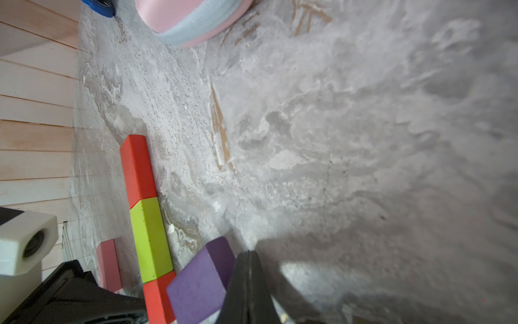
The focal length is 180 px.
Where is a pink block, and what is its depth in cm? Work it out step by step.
Pixel: (110, 282)
Opposite edges: (98, 268), (118, 264)
Size in pixels = √((118 - 98)² + (268 - 264)²) = 20 px
True size ≈ 2.5 cm
Depth = focal length × true size / size in pixels = 180 × 2.5 / 20 = 22.5 cm
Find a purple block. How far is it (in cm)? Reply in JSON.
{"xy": [197, 290], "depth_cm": 10.3}
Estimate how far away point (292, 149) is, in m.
0.084
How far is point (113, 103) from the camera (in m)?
0.242
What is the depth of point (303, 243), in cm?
8.1
